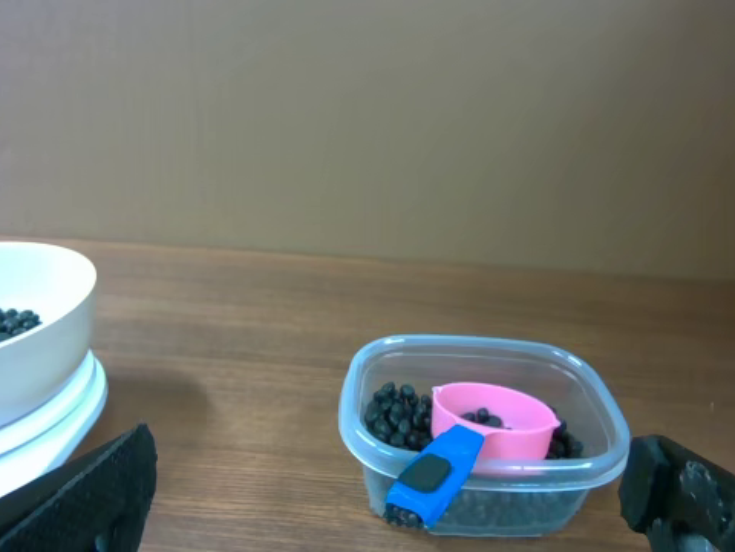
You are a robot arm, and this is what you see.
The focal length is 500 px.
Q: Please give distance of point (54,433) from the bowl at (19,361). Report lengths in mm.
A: 66
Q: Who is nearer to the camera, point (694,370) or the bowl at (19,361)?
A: bowl at (19,361)
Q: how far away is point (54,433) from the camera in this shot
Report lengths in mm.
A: 316
